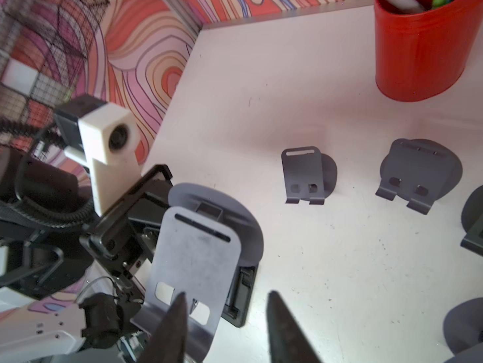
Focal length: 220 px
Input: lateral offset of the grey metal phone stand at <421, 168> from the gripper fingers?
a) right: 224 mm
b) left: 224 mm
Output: a
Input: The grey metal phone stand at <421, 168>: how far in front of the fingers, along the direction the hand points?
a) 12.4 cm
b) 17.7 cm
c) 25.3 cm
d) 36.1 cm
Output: b
